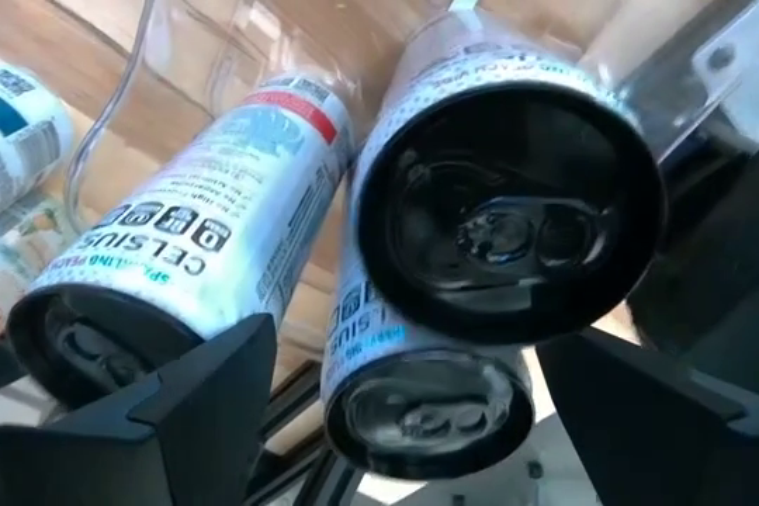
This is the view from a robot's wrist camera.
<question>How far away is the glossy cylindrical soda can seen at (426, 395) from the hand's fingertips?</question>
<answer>1.7 cm</answer>
